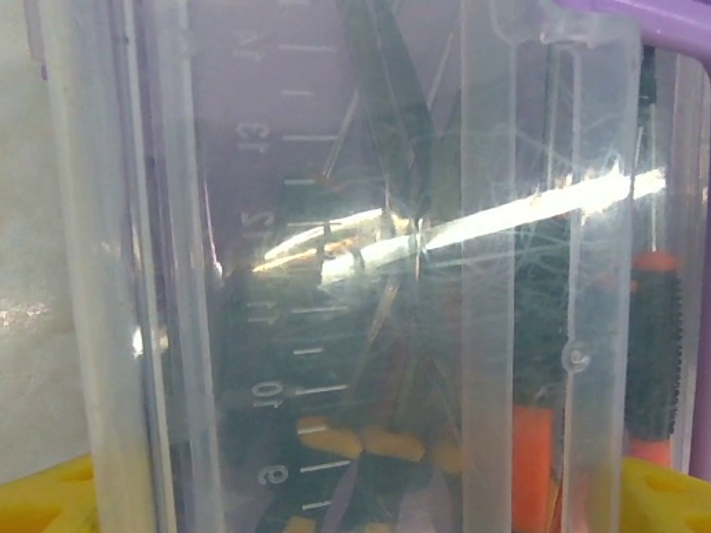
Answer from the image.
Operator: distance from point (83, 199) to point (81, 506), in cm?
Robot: Just about 4.1 cm.
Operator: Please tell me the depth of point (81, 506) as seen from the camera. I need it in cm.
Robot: The depth is 7.2 cm.
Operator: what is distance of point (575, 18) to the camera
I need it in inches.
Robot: The camera is 3.1 in from point (575, 18).
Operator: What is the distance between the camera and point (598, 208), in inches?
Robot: 3.3 in or so.
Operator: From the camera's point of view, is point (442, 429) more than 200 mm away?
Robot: no
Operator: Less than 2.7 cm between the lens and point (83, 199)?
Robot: no
